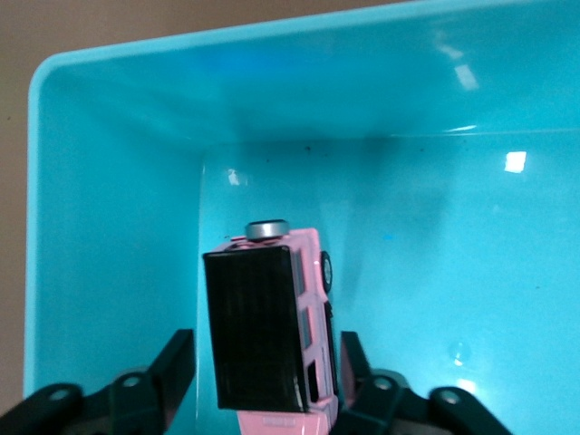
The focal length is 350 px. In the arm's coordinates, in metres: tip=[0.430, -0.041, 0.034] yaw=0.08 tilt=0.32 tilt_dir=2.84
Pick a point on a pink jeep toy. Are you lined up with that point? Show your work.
Pink jeep toy: at (272, 326)
Where the gripper would land: (269, 346)
Error right in the image ≈ 0.009 m
Error up in the image ≈ 0.016 m
Image right, in the arm's axes = (cos(yaw), sin(yaw)) = (cos(0.08), sin(0.08)) = (0.997, 0.080)
Image up, in the arm's axes = (-sin(yaw), cos(yaw)) = (-0.080, 0.997)
Move = error right × image right + error up × image up = 0.009 × (0.997, 0.080) + 0.016 × (-0.080, 0.997) = (0.008, 0.017) m
New position = tip + move = (0.430, -0.041) + (0.008, 0.017) = (0.438, -0.024) m
Length of the move = √(0.008² + 0.017²) = 0.019 m
Lined up (within 0.02 m)? 0.019 < 0.02, so yes
